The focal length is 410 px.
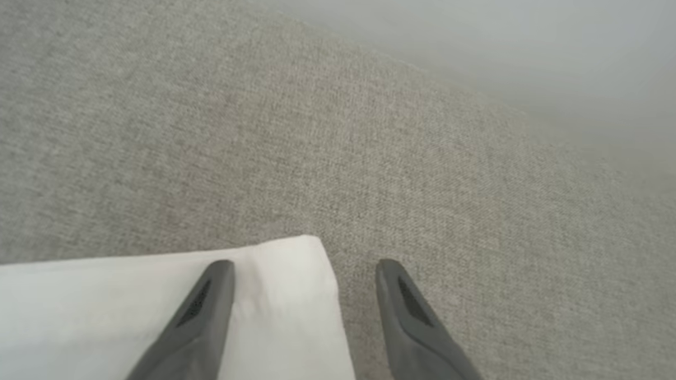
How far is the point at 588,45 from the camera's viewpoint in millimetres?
290

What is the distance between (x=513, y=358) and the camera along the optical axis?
115 mm

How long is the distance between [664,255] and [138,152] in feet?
0.66

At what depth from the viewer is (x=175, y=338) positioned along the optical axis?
2.96 inches

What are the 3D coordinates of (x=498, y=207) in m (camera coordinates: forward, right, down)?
(0.143, 0.056, 0.006)

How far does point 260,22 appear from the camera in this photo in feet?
0.48

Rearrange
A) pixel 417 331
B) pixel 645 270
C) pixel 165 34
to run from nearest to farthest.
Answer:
pixel 417 331
pixel 165 34
pixel 645 270

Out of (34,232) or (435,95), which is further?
(435,95)

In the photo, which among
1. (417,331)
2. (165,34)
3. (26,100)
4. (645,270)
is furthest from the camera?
(645,270)

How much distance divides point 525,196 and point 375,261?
0.235ft

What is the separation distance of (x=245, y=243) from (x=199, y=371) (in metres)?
0.04

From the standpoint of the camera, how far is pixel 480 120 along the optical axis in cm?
16.5

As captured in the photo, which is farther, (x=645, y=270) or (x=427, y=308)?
(x=645, y=270)

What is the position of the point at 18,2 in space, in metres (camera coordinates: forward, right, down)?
(0.115, -0.093, -0.055)

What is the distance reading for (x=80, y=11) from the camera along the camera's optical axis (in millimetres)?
122

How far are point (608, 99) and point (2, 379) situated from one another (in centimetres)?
38.9

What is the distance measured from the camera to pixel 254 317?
0.10 meters

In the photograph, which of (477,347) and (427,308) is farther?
(477,347)

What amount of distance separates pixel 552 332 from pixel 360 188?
7.5 centimetres

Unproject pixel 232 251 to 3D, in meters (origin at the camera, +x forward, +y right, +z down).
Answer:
(0.100, -0.027, 0.016)

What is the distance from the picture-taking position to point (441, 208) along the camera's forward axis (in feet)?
0.44

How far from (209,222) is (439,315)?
0.224 feet

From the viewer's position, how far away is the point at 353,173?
0.417 ft
